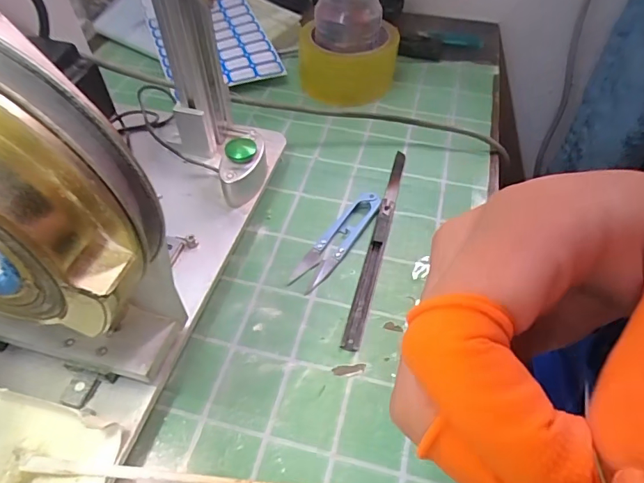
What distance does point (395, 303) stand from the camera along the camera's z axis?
1.012ft

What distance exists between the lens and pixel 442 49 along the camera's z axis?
512mm

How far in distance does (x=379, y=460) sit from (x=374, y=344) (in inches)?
2.71

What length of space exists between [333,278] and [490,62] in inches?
13.41

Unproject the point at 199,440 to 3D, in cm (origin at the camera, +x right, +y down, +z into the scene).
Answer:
(-6.8, 11.2, 25.3)

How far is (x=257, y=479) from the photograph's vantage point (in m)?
0.239

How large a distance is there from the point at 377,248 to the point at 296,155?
0.129 meters

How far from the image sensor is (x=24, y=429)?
234 mm

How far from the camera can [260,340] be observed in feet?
0.961

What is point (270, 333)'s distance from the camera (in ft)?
0.972

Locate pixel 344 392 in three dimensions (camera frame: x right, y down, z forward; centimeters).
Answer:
(1.3, 9.0, 27.0)

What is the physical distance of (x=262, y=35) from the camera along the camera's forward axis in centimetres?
50.4

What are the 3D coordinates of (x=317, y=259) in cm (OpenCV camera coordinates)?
(-0.3, 1.4, 33.1)

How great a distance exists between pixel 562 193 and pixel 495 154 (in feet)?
1.065

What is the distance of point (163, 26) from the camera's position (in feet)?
1.020

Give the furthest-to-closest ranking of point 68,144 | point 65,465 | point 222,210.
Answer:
1. point 222,210
2. point 65,465
3. point 68,144

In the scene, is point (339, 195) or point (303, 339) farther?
point (339, 195)

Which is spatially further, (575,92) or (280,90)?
(575,92)

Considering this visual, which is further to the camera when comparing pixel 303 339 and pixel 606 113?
pixel 606 113

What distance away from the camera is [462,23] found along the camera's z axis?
565mm

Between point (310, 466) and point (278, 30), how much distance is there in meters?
0.469

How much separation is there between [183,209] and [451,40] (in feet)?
1.242

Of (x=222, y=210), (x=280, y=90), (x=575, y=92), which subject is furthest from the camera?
(x=575, y=92)
